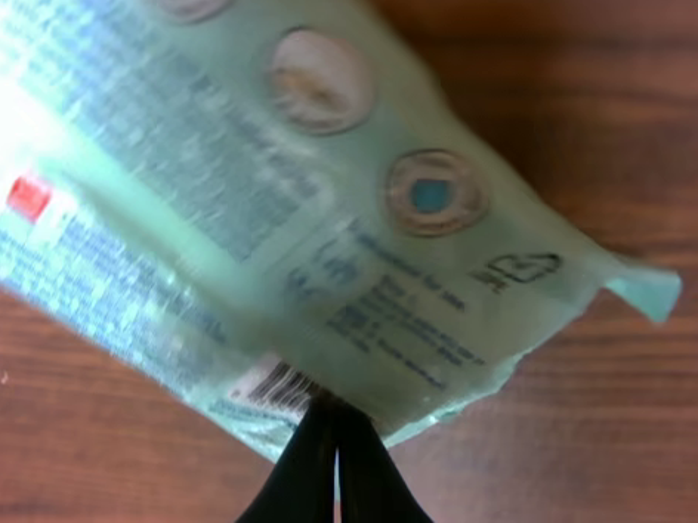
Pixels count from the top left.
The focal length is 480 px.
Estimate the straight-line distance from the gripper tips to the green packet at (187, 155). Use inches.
approx. 2.4 inches
